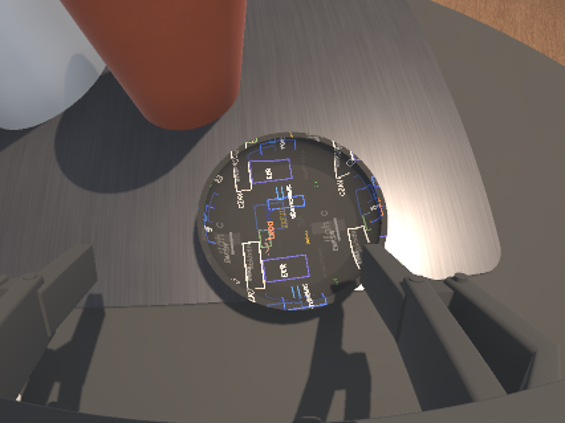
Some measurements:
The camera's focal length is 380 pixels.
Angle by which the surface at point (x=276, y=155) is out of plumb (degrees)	47 deg
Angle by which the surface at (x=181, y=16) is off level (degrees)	83 deg
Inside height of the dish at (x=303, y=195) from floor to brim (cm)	1.1 cm
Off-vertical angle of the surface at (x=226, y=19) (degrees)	7 deg
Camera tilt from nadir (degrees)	23 deg
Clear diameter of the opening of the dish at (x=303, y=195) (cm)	8.1 cm
